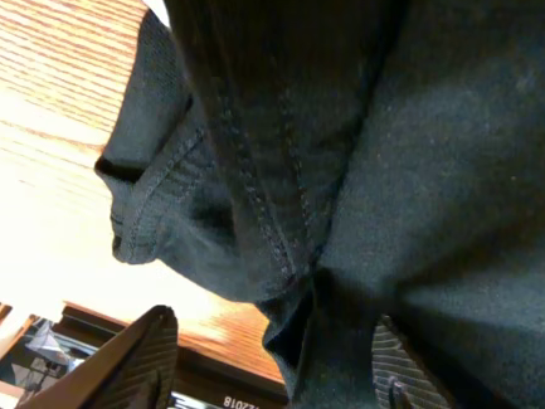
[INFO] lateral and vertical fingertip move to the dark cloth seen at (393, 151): right by 1.1 inches, up by 1.5 inches
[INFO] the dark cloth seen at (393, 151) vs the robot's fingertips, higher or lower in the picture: higher
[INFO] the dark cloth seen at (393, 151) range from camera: 3.7 inches
